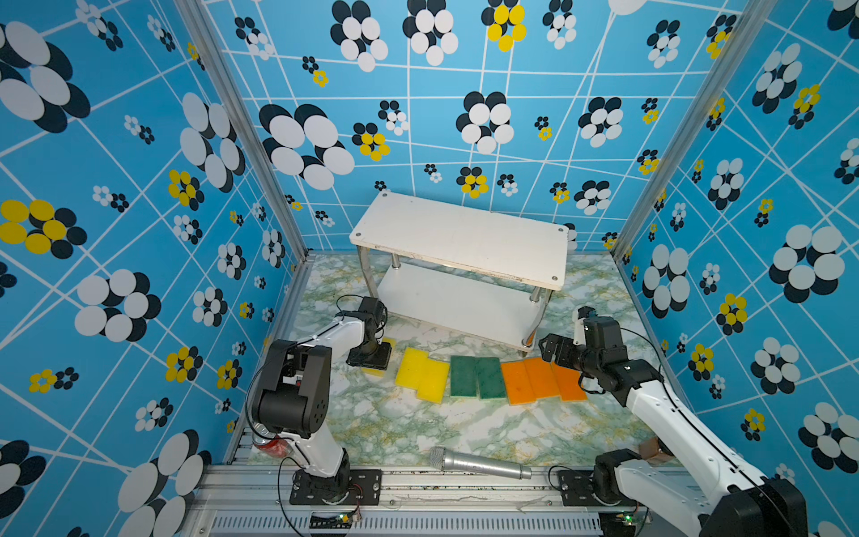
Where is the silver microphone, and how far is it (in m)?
(440, 457), 0.758 m
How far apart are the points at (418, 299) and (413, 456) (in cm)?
43.0
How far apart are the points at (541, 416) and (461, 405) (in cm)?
20.9
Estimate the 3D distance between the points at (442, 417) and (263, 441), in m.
0.41
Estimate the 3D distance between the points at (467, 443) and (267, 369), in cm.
53.3
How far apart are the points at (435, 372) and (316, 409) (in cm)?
47.5
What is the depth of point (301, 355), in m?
0.53
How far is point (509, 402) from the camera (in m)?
0.87
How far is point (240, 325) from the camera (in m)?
0.90
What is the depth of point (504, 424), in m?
0.85
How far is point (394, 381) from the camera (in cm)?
90.1
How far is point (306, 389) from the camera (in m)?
0.48
